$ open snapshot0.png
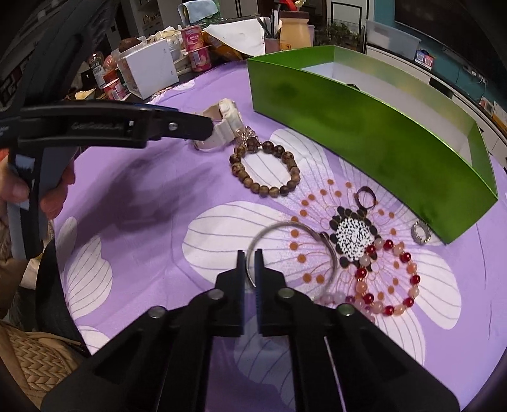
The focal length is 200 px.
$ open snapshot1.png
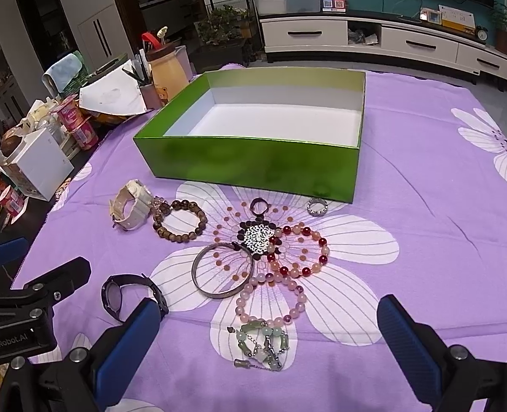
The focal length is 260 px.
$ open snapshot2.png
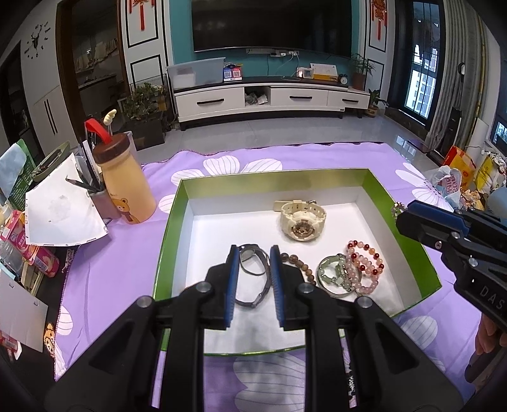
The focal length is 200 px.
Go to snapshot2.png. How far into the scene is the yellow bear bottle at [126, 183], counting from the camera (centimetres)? 24.2 cm
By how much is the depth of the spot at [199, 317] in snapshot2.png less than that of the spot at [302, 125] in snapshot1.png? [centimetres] 30.9 cm
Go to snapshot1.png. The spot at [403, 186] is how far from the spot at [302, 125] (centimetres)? 17.5 cm
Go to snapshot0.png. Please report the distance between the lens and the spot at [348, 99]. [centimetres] 12.4 cm
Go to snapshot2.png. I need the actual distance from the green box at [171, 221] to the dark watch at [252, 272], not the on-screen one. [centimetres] 11.1 cm
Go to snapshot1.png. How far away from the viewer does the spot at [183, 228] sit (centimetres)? 28.9 cm
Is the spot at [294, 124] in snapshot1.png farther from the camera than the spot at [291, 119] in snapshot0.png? Yes
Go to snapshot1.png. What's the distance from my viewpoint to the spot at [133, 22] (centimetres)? 195.8 cm
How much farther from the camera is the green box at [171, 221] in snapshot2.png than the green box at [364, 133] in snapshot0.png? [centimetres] 6.2 cm
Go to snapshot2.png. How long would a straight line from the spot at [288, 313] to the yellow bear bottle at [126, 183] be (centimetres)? 27.5 cm
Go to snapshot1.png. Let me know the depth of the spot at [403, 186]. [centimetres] 26.9 cm
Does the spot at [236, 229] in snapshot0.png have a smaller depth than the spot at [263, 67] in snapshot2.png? Yes
